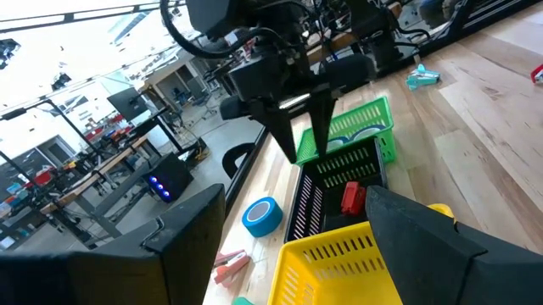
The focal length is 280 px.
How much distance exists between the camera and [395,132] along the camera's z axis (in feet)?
1.455

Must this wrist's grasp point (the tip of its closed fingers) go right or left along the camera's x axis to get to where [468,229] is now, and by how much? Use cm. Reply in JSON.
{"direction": "right", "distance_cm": 3.9}

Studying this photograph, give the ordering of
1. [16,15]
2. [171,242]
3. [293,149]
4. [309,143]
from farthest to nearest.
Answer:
[16,15] > [309,143] > [293,149] > [171,242]

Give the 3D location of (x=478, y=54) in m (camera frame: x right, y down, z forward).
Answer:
(0.388, -0.191, 0.516)

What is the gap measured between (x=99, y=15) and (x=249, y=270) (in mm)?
4378

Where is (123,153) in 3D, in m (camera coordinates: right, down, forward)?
(-1.866, -0.015, 3.393)

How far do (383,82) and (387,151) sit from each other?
0.332 meters

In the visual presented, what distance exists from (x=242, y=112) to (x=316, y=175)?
146mm

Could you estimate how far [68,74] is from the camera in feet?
12.246

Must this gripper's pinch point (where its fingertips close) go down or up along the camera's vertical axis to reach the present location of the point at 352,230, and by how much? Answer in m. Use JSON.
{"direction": "down", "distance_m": 0.049}

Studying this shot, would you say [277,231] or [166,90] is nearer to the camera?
[277,231]

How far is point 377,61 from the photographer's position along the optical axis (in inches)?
26.36

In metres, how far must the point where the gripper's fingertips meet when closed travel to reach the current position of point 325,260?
0.185

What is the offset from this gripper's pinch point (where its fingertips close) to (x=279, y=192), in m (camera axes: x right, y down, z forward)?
(0.000, 0.048, 0.380)

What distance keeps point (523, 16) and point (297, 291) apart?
69.4 centimetres

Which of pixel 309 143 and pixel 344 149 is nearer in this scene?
pixel 344 149

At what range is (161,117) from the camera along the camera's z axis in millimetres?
3882

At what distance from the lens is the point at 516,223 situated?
0.229m

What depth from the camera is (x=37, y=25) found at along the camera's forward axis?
3.122 meters

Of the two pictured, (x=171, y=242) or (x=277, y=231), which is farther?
(x=277, y=231)

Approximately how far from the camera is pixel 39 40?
3.511 meters

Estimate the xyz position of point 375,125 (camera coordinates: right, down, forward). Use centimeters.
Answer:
(16.3, -4.7, 44.0)

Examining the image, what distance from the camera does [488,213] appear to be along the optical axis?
25.0 cm

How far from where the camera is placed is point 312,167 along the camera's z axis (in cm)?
40.2

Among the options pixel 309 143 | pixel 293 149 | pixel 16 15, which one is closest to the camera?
pixel 293 149

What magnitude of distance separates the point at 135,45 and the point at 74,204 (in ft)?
8.144

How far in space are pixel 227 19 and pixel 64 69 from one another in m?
4.568
